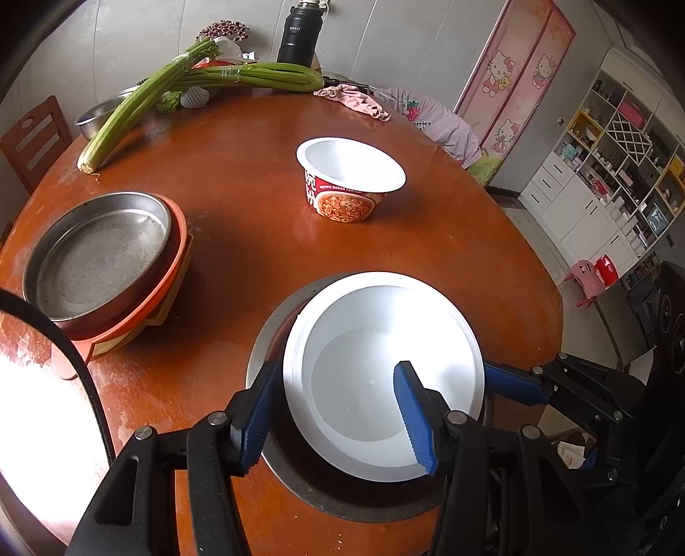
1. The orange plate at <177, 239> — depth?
146 mm.
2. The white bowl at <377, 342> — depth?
162 mm.
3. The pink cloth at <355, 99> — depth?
485 mm.
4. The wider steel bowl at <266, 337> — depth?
129 mm.
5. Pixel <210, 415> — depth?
76 mm.
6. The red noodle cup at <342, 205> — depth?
230 mm.
